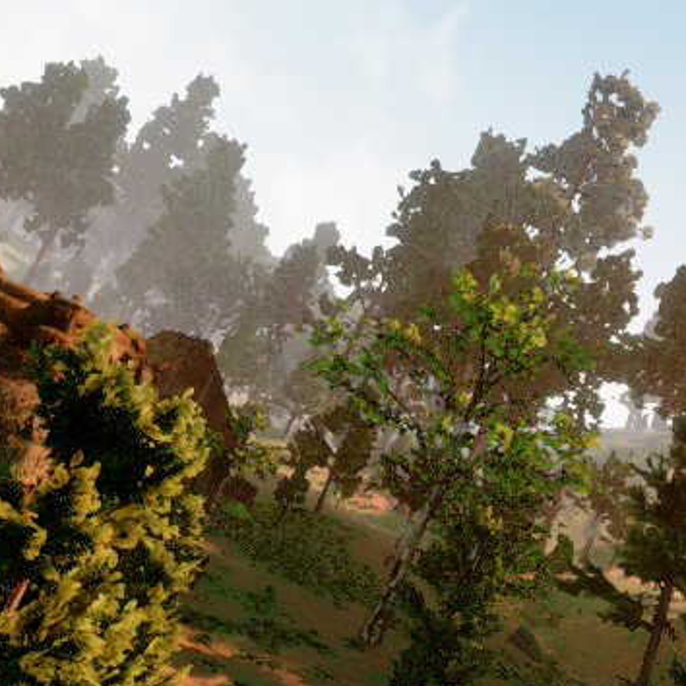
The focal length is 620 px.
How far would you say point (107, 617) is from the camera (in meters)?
5.29

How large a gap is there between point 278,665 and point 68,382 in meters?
15.7

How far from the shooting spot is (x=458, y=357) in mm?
57163

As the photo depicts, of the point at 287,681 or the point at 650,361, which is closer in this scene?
the point at 287,681

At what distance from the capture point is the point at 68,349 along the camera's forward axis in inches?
175

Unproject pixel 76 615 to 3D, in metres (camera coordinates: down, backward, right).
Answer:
(2.05, -4.93, -1.93)

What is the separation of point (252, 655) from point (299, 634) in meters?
2.92

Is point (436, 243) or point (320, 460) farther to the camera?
point (436, 243)

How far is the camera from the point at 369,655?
2014 centimetres

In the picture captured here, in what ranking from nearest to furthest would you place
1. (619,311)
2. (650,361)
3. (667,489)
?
(667,489) < (650,361) < (619,311)

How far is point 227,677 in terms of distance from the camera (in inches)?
613

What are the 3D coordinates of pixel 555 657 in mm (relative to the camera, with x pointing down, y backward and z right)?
(16356, -30071, 11046)

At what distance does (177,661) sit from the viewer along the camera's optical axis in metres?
15.3

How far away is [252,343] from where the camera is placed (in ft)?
261

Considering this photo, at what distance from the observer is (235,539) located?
27219 millimetres

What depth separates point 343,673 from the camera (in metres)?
18.4

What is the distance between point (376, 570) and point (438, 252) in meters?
43.0

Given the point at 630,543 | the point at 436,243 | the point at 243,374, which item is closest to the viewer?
the point at 630,543

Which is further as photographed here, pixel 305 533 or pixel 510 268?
pixel 510 268

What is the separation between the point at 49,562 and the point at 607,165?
276ft

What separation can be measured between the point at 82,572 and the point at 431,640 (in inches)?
425

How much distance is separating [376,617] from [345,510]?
31178mm

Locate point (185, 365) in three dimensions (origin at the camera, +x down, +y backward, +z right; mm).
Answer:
(1426, -38531, -8913)
